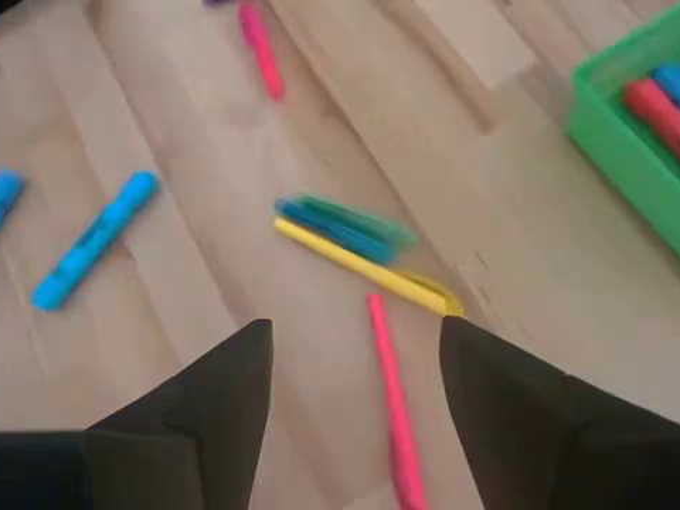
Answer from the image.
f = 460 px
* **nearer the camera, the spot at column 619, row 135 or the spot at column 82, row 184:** The spot at column 619, row 135
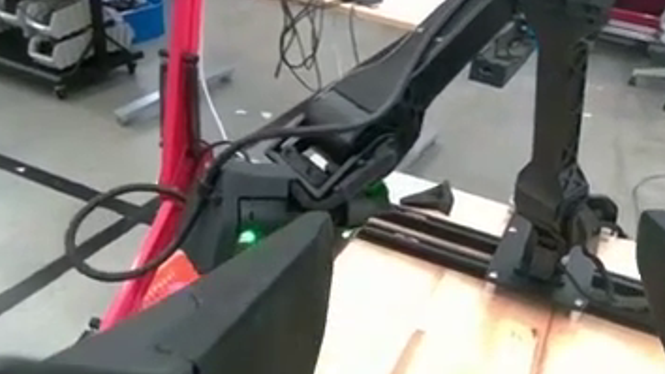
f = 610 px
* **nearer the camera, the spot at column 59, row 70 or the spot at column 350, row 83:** The spot at column 350, row 83
